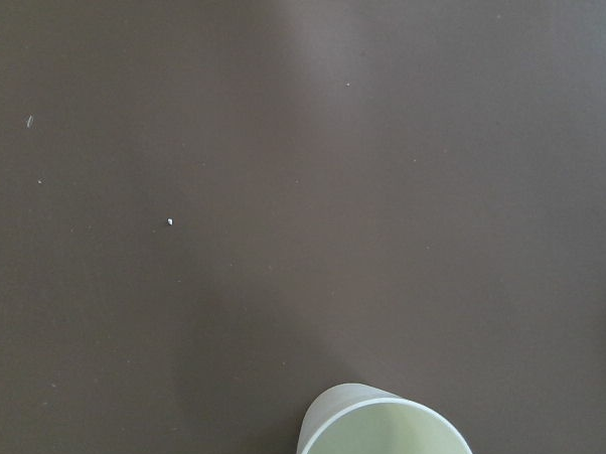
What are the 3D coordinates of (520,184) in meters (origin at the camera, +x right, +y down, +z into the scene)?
(0.139, -0.027, 0.295)

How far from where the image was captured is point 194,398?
0.856 ft

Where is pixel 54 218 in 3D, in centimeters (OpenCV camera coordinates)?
(-14.1, -0.5, 26.8)

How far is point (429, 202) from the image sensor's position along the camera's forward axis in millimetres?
288

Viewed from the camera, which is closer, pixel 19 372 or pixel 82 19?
pixel 19 372

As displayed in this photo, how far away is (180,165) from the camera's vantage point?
278 millimetres

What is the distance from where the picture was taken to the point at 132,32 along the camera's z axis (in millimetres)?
288

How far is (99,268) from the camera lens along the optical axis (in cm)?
26.6

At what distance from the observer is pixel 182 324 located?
0.873ft

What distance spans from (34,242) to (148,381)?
101 mm

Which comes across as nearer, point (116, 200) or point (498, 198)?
point (116, 200)

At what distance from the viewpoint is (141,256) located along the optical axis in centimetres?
26.9

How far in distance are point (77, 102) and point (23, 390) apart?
16.5 centimetres

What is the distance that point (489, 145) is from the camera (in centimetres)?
29.7

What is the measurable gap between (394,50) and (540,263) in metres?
0.16

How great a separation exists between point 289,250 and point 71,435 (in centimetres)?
15.4

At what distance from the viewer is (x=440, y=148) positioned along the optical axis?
0.965ft

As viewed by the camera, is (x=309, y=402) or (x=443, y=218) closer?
(x=309, y=402)

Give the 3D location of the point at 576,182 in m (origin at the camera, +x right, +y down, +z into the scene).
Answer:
(0.177, -0.029, 0.299)

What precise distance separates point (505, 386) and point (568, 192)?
0.13m

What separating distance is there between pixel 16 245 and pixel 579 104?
358 mm
